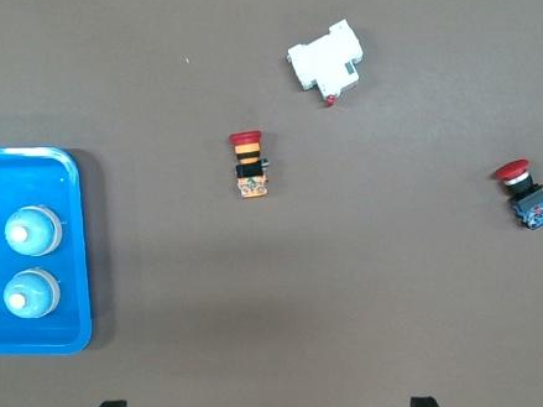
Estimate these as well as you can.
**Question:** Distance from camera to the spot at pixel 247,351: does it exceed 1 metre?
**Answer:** Nope.

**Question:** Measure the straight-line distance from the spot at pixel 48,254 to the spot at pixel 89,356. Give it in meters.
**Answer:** 0.148

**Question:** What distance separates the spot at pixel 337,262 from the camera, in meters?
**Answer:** 0.595

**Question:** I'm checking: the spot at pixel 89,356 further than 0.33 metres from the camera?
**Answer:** Yep.

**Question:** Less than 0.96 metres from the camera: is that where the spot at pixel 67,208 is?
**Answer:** Yep.

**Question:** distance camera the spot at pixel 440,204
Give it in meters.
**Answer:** 0.574

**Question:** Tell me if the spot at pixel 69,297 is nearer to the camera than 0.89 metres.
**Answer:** Yep.

